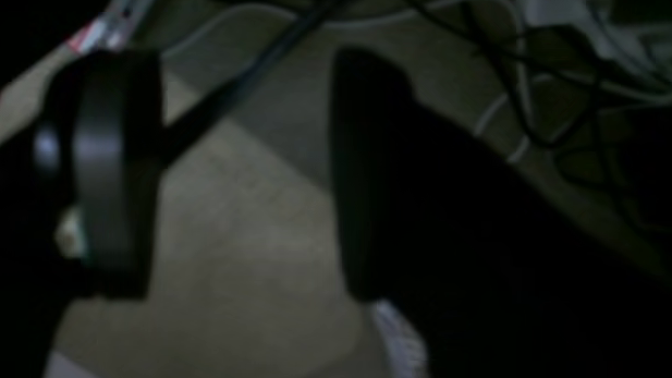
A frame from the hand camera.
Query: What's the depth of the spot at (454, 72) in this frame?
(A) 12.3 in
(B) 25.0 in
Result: (B) 25.0 in
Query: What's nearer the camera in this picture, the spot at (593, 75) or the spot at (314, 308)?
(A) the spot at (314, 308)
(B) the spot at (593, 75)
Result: (B) the spot at (593, 75)
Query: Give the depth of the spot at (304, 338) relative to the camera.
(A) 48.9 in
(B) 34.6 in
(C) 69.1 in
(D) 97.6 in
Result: (B) 34.6 in
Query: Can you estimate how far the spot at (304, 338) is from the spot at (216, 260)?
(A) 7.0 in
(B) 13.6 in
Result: (A) 7.0 in
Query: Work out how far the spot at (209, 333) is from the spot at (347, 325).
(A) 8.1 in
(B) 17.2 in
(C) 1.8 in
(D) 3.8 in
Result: (A) 8.1 in
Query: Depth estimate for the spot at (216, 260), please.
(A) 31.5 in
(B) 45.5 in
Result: (A) 31.5 in
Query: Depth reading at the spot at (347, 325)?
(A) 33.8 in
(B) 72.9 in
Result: (A) 33.8 in
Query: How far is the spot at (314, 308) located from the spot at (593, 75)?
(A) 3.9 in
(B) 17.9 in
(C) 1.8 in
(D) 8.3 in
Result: (B) 17.9 in
